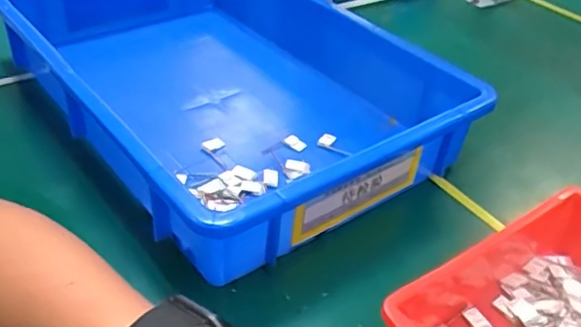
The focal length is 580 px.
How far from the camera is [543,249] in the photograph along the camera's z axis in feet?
1.401

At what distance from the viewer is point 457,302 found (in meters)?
0.381

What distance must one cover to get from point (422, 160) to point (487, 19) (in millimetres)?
419

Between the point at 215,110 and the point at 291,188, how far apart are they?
0.714ft

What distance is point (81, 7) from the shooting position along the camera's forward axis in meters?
0.609

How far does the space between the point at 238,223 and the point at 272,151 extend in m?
0.179

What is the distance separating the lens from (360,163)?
1.303 ft

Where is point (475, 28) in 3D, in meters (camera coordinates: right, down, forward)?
(0.246, -0.180, 0.790)

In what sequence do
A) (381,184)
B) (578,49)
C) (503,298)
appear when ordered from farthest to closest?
1. (578,49)
2. (381,184)
3. (503,298)

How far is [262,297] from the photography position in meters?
0.393

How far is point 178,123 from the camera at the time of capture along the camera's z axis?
21.63 inches

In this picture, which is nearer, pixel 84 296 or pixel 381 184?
pixel 84 296

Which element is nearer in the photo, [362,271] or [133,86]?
[362,271]

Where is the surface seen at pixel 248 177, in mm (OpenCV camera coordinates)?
(-35, 11, 477)

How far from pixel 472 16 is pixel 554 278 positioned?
0.498 m

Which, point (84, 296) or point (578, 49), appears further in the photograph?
point (578, 49)

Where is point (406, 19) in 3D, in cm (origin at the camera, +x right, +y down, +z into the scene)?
(15.3, -19.1, 78.0)

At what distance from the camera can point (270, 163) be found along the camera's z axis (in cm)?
51.4

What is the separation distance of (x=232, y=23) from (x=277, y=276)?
0.391 meters

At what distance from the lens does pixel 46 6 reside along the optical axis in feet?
1.916

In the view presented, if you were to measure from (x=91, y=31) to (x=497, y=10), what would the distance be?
54.9 cm

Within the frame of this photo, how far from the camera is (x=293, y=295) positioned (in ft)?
1.298

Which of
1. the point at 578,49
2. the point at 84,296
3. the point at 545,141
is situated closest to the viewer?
the point at 84,296
